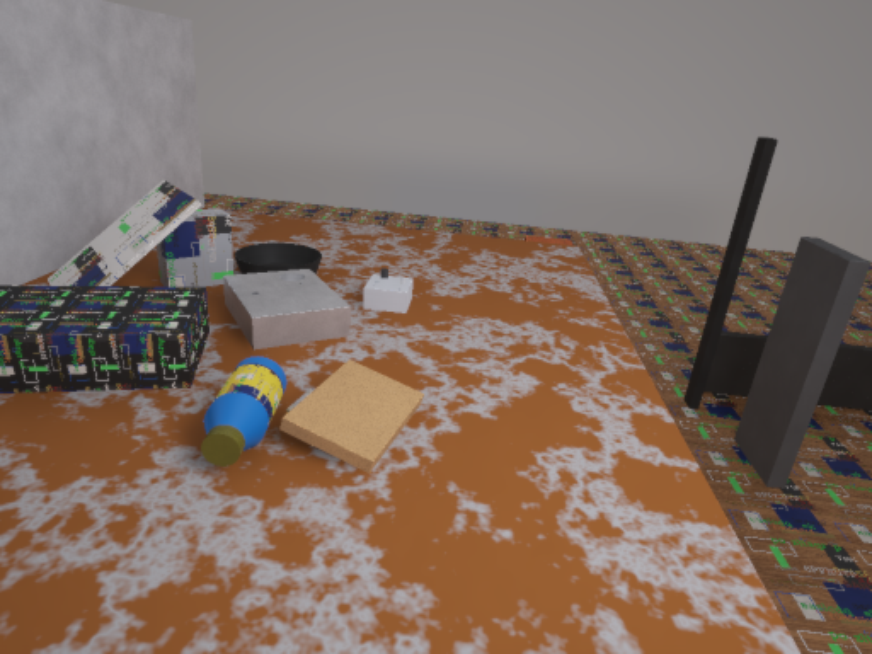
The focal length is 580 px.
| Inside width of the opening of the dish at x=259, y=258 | 0.129m |
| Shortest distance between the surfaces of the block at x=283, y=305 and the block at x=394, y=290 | 0.052m |
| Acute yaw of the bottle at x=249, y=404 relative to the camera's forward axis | 3 deg |
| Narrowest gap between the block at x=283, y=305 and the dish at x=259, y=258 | 0.034m |
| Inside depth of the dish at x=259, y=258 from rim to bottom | 0.032m |
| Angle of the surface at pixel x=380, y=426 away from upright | 77 deg |
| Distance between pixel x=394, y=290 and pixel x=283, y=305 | 0.167m |
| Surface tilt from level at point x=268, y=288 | 0 deg |
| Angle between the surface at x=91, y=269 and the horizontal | 39 deg |
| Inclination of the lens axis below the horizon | 23 deg |
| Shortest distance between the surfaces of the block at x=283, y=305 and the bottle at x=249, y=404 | 0.116m |
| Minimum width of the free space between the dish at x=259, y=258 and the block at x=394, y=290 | 0.095m |
